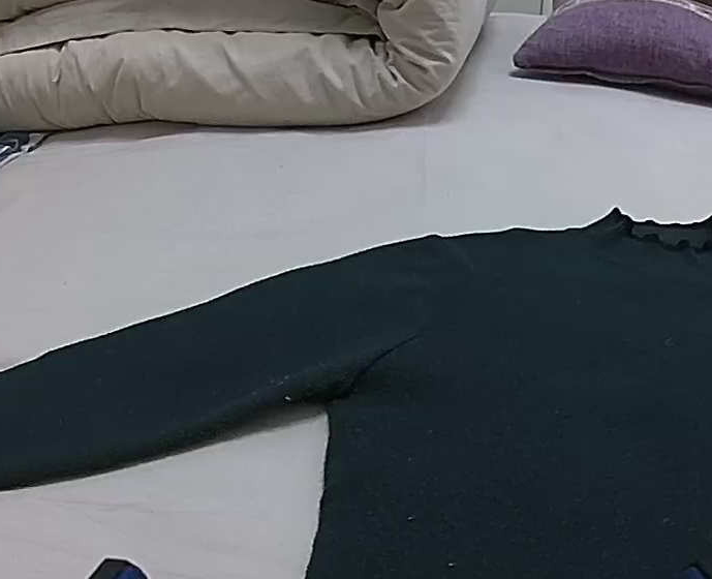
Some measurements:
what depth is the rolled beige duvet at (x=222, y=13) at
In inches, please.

Approximately 28 inches.

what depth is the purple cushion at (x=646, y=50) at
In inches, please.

Approximately 30 inches.

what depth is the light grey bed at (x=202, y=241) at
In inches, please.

Approximately 20 inches.

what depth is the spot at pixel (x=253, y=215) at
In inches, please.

Approximately 21 inches.

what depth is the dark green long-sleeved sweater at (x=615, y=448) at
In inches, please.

Approximately 11 inches.

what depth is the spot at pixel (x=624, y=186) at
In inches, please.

Approximately 22 inches.

